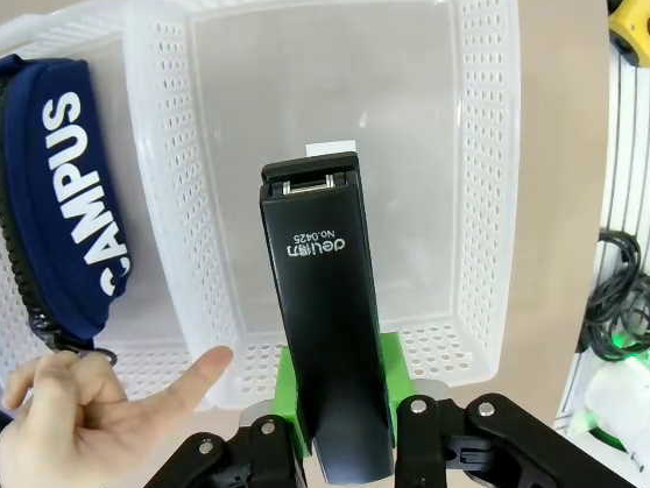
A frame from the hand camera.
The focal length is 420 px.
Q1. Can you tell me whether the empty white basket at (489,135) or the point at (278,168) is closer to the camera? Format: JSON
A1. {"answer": "point at (278,168)"}

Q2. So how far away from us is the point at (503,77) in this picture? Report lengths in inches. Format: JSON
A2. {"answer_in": 8.6}

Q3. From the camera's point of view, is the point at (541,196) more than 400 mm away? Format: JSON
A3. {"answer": false}

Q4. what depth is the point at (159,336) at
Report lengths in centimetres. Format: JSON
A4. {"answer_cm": 35.3}

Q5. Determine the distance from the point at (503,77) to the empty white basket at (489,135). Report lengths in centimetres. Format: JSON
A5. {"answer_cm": 4.3}

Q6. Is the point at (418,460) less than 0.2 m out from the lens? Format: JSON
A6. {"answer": true}

